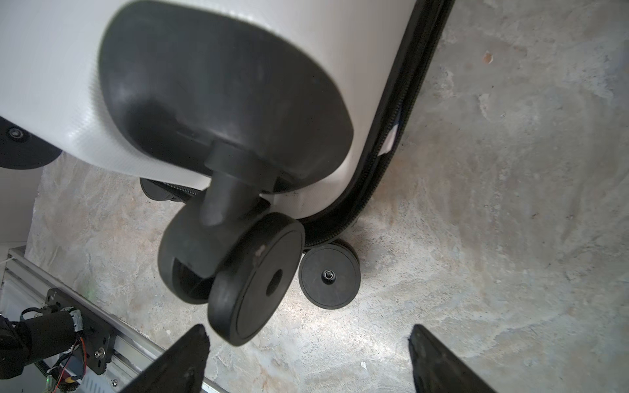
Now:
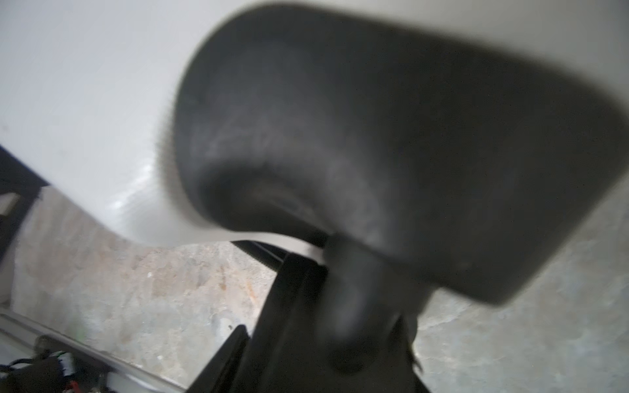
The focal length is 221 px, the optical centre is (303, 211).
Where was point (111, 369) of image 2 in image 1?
[119, 333]
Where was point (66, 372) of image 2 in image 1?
[76, 328]
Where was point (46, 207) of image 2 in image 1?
[68, 163]
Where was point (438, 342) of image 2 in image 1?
hidden
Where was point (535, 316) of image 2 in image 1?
[563, 372]
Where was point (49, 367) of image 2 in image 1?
[59, 321]
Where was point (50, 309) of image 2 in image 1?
[64, 264]
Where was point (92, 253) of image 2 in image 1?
[111, 217]
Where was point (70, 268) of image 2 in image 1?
[87, 228]
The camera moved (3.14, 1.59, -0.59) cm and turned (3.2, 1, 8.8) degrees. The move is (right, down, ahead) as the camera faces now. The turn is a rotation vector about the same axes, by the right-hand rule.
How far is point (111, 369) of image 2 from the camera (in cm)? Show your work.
Match in image 1: (119, 333)
Lens distortion: small, but non-square pixels can throw off triangulation
Estimated depth ≈ 35.3 cm
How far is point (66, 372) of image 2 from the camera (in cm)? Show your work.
Match in image 1: (76, 328)
Lens distortion: small, but non-square pixels can throw off triangulation
Estimated depth ≈ 36.4 cm
